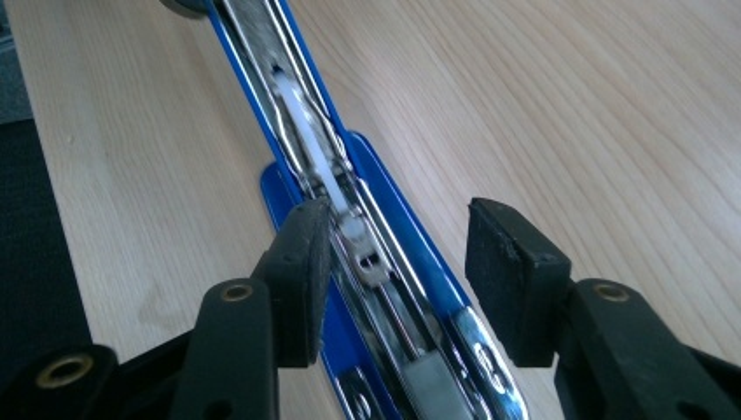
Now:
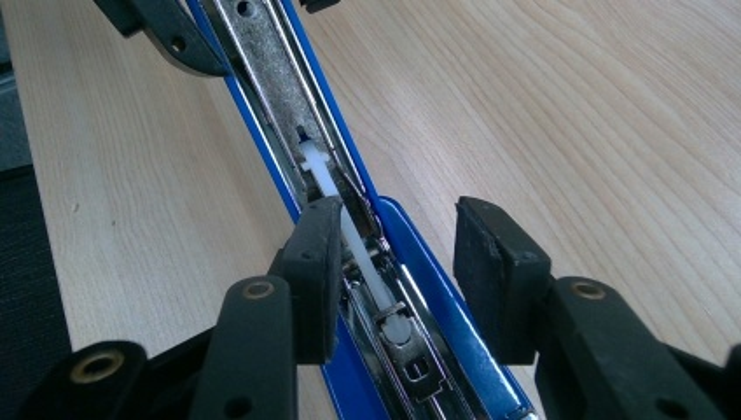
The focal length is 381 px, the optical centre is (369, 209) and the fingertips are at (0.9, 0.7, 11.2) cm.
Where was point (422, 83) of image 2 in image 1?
[393, 34]
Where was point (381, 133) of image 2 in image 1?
[354, 79]
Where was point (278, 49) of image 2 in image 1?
out of view
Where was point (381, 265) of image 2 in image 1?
[344, 183]
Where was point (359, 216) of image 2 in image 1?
[325, 140]
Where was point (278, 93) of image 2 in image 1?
[253, 28]
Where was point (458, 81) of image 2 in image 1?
[427, 33]
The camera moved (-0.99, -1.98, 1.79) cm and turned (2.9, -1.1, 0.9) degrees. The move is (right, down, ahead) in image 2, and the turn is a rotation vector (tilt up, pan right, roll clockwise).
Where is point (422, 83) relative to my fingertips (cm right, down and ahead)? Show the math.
In image 1: (393, 34)
Lens distortion: small
With the camera's turn undone = (393, 34) rotated by (-2.9, 1.1, -0.9) degrees = (397, 56)
Parallax in y = 56 − 83 = -27 px
Pixels from centre = 56 − 209 = -153 px
Depth = (focal length × move down − pixels from centre × move ahead) ÷ parallax = (381 × (-1.98) − (-153) × 1.79) ÷ (-27) = (-754.38 − (-273.87)) ÷ (-27) = -480.51 ÷ (-27) = 17.8 cm
Right of the camera = (x − centre x) × depth ÷ focal length = (422 − 369) × 17.8 ÷ 381 = 2.5 cm
Down from the camera = (y − centre y) × depth ÷ focal length = (83 − 209) × 17.8 ÷ 381 = -5.9 cm
Offset = (right, down, depth) − fingertips = (2.5, -5.9, 17.8) − (0.9, 0.7, 11.2) = (1.6, -6.6, 6.6) cm
Between the fingers? no
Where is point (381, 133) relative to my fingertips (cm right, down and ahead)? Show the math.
In image 1: (354, 79)
Lens distortion: small
With the camera's turn undone = (354, 79) rotated by (-2.9, 1.1, -0.9) degrees = (360, 100)
Parallax in y = 100 − 133 = -33 px
Pixels from centre = 100 − 209 = -109 px
Depth = (focal length × move down − pixels from centre × move ahead) ÷ parallax = (381 × (-1.98) − (-109) × 1.79) ÷ (-33) = (-754.38 − (-195.11)) ÷ (-33) = -559.27 ÷ (-33) = 16.9 cm
Right of the camera = (x − centre x) × depth ÷ focal length = (381 − 369) × 16.9 ÷ 381 = 0.5 cm
Down from the camera = (y − centre y) × depth ÷ focal length = (133 − 209) × 16.9 ÷ 381 = -3.4 cm
Offset = (right, down, depth) − fingertips = (0.5, -3.4, 16.9) − (0.9, 0.7, 11.2) = (-0.4, -4.1, 5.7) cm
Between the fingers? no
